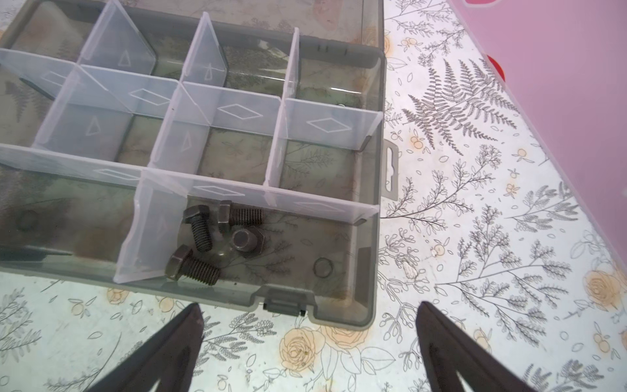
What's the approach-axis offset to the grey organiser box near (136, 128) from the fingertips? Looks like 14.5 cm.
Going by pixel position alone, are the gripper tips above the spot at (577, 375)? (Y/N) Y.
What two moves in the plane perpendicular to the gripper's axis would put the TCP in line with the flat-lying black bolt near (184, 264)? Move 9.1 cm to the left and 2.6 cm down.
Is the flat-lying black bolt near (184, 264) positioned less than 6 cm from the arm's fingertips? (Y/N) N.
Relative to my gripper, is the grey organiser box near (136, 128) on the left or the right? Left, I think.
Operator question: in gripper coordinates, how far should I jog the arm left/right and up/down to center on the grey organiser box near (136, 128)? In the gripper frame, pointing the fingers straight at the grey organiser box near (136, 128) calls for a shift of 16.5 cm to the left and 4.6 cm up.
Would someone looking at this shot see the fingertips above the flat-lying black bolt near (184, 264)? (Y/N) N.
